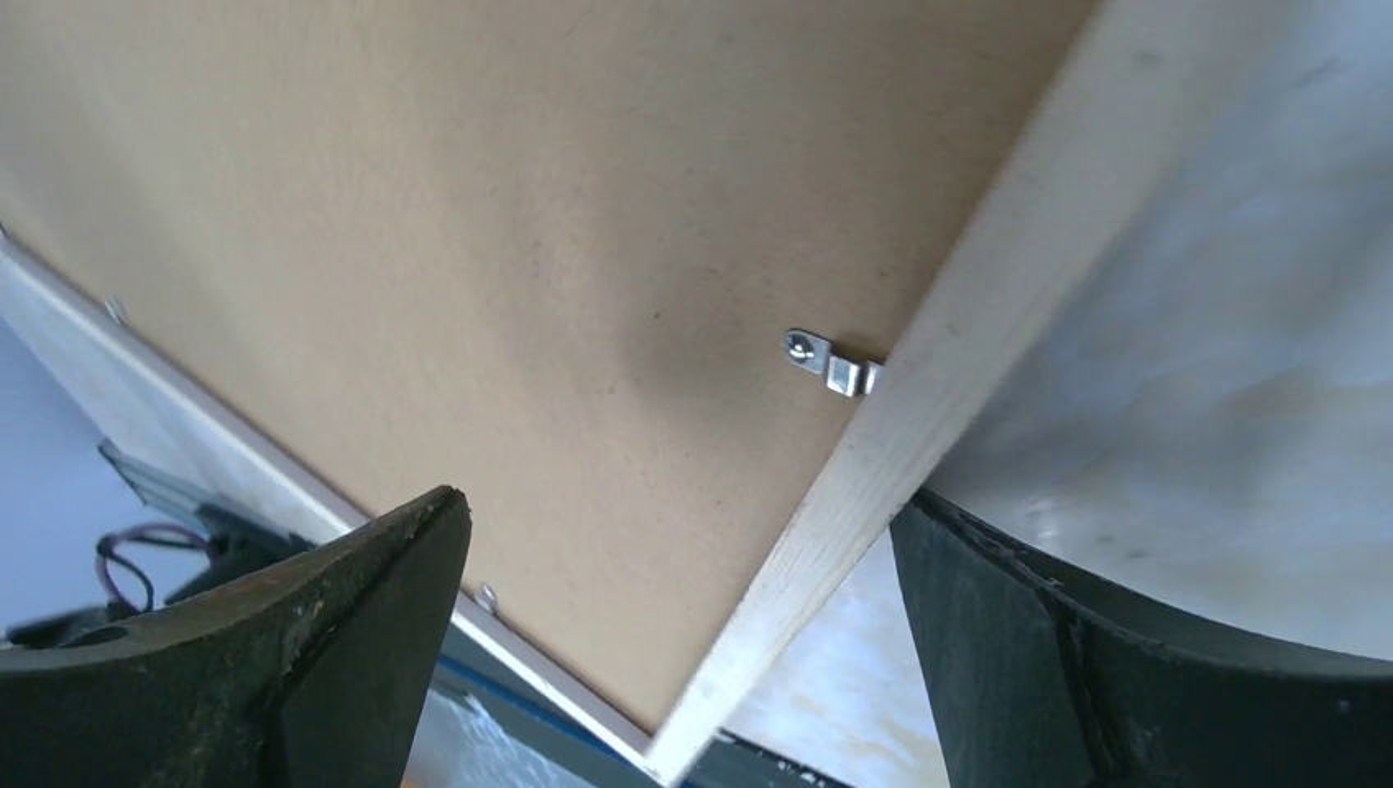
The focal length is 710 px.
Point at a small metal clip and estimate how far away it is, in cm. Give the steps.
Pixel: (853, 376)
Edge pixels: (784, 343), (873, 385)
Apparent size = sqrt((873 - 784)^2 + (385 - 343)^2) = 98 px
Real size: about 1.9 cm
Depth = focal length * real size / apparent size = 710 * 1.9 / 98 = 13.8 cm
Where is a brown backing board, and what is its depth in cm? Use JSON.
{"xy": [472, 222], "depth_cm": 16.9}
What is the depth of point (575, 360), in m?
0.177
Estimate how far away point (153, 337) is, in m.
0.356
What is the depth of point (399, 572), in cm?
11.2
